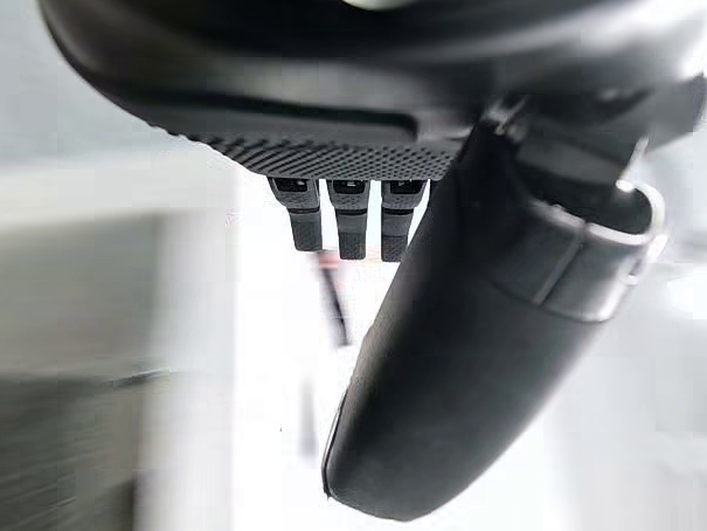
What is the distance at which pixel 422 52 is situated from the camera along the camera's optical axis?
0.138 ft

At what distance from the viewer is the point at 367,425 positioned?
7.2 centimetres

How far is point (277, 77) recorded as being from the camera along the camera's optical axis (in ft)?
0.154

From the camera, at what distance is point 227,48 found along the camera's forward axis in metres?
0.044

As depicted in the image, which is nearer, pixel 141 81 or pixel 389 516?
pixel 141 81

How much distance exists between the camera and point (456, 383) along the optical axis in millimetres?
59

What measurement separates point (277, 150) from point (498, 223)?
5.0 centimetres

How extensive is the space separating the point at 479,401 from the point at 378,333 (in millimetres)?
23

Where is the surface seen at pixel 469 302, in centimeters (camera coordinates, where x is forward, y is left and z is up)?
(5.3, -1.8, -0.6)

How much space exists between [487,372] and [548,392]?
0.039ft

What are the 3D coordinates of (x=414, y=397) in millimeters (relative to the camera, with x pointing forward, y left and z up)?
(63, -11, -24)

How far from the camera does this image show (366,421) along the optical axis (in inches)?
2.84

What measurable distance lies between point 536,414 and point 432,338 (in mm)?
25

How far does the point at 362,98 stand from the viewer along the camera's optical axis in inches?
1.93

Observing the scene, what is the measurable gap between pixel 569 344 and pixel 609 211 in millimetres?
21

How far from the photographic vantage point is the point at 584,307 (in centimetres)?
5.0

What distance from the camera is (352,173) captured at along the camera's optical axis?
0.091 metres

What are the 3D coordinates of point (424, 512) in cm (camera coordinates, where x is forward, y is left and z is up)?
(8.0, -1.7, -5.9)

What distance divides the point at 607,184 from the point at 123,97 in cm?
6.9

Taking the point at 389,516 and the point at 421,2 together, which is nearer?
the point at 421,2
